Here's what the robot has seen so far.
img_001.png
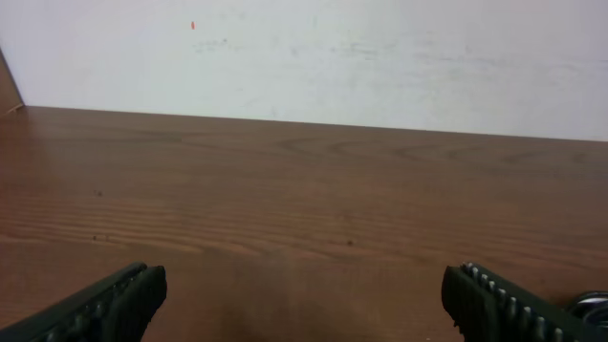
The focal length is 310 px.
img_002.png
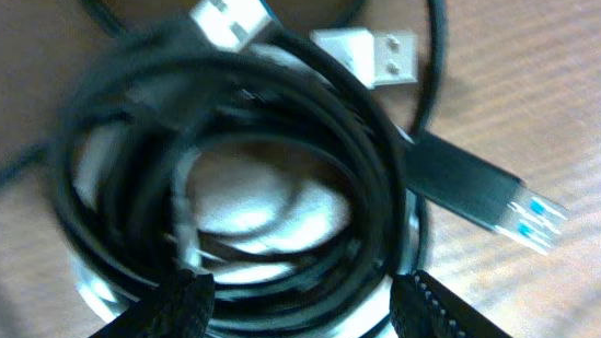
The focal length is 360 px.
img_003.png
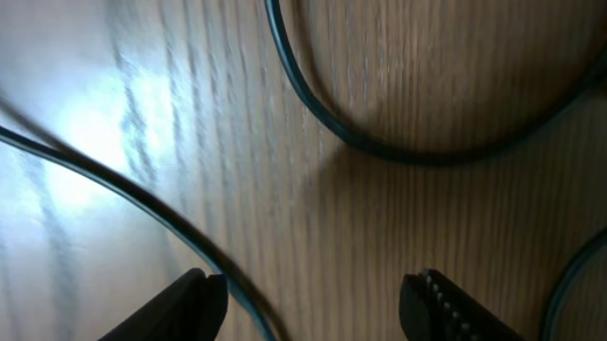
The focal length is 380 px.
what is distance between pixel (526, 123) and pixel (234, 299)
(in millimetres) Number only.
133

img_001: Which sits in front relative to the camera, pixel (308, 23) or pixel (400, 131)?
pixel (308, 23)

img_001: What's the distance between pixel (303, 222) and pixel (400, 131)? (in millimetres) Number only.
342

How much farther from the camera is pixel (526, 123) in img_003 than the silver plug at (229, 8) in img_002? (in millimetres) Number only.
39

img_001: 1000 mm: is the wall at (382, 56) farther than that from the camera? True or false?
False

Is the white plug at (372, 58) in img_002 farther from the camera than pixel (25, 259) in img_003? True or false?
False

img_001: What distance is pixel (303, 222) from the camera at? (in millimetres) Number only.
367

